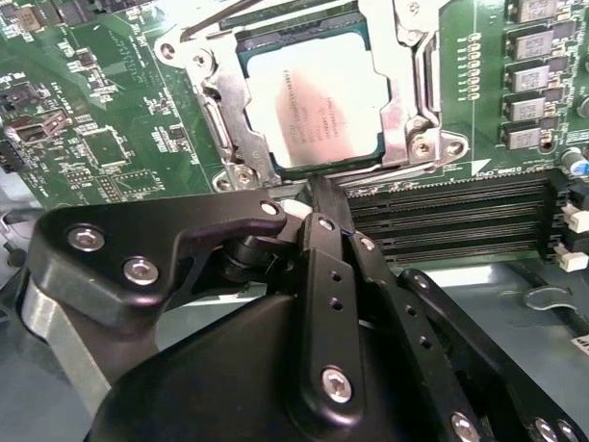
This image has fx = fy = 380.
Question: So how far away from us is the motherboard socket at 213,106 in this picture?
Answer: About 13.8 centimeters.

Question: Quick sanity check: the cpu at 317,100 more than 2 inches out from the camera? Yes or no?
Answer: Yes.

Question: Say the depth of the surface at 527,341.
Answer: About 14.9 centimeters.

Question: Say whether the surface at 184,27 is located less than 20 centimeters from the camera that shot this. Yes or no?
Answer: Yes.

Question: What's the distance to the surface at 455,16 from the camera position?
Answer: About 11.7 centimeters.

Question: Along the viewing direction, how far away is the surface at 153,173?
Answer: About 16.7 centimeters.

